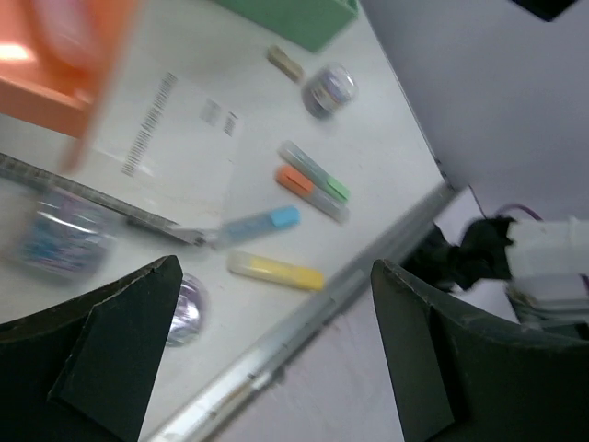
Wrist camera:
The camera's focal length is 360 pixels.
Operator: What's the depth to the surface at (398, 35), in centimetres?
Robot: 70.3 centimetres
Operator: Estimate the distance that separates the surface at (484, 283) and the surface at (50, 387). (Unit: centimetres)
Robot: 77.5 centimetres
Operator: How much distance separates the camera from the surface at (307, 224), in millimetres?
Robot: 456 millimetres
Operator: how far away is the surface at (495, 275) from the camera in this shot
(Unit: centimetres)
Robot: 44.8 centimetres
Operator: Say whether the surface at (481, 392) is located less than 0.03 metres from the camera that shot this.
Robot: no
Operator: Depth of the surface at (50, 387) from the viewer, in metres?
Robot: 0.070 metres
